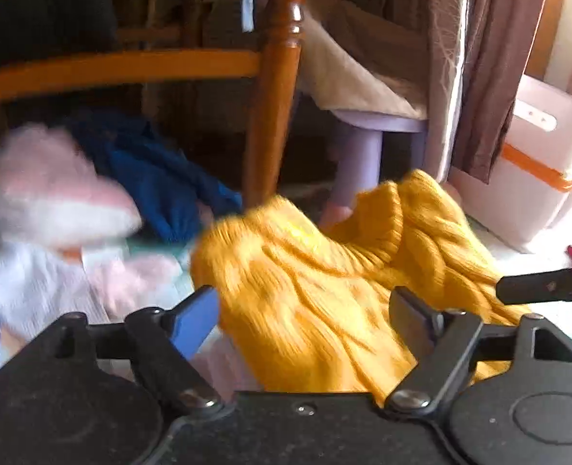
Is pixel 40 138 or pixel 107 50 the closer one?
pixel 107 50

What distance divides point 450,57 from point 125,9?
22.57 inches

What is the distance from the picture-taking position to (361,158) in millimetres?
464

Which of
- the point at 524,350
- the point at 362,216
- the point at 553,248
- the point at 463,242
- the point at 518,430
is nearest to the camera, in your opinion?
the point at 518,430

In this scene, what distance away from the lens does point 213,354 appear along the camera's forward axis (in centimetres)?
29.5

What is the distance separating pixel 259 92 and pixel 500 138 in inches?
18.49

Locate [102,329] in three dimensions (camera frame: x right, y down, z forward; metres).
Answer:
(-0.049, 0.026, 0.084)

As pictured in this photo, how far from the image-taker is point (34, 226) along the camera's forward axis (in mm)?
334

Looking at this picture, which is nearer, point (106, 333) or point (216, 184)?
point (106, 333)

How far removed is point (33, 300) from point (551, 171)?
2.501ft

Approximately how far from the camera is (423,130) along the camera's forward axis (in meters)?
0.467

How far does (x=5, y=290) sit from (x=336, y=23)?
664 mm

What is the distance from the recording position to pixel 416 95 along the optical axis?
44.5 cm

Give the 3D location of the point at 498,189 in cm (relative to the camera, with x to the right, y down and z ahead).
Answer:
(39.5, -7.6, 57.8)

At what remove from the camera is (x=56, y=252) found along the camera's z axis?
352 mm

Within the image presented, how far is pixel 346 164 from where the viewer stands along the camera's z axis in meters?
0.474

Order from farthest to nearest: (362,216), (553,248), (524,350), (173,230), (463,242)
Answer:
(553,248) > (173,230) > (362,216) > (463,242) > (524,350)

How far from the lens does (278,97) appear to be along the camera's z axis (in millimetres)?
334

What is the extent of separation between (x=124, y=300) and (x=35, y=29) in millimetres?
261

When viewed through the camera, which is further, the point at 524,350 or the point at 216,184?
the point at 216,184

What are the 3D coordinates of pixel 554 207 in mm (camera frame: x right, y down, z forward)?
(485, -40, 514)

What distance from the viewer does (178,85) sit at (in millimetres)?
679

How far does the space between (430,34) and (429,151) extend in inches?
6.62
